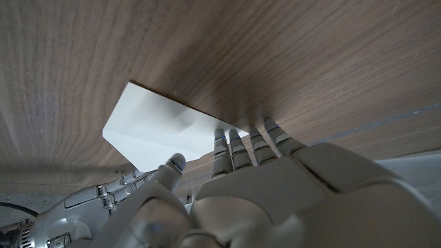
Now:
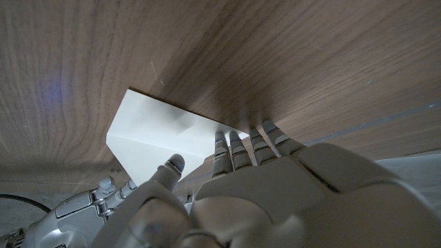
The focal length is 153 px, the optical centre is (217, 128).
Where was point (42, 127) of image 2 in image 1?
[58, 131]
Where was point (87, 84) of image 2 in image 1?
[107, 93]
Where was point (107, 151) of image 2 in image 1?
[114, 153]
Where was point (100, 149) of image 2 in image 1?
[108, 152]
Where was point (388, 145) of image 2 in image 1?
[380, 147]
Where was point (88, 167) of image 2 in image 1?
[94, 168]
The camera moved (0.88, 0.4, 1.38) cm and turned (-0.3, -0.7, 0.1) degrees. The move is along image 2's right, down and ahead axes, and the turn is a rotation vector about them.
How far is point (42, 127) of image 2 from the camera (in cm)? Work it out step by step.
Same point in image 1: (58, 131)
Lens distortion: small
Without the rotation = (58, 131) rotated by (0.3, 0.7, -0.1) degrees = (62, 130)
Shift in x = 62 - 42 = 20 px
Pixels from centre = 62 - 217 = -155 px
Depth = (focal length * move right - pixels from centre * move ahead) / shift = (153 * 0.88 - (-155) * 1.38) / 20 = (134.64 - (-213.9)) / 20 = 348.54 / 20 = 17.4 cm
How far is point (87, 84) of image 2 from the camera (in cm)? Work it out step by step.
Same point in image 1: (107, 93)
Lens distortion: small
Without the rotation = (107, 93) rotated by (0.3, 0.7, -0.1) degrees = (110, 93)
Shift in x = 110 - 87 = 23 px
Pixels from centre = 110 - 217 = -107 px
Depth = (focal length * move right - pixels from centre * move ahead) / shift = (153 * 0.88 - (-107) * 1.38) / 23 = (134.64 - (-147.66)) / 23 = 282.3 / 23 = 12.3 cm
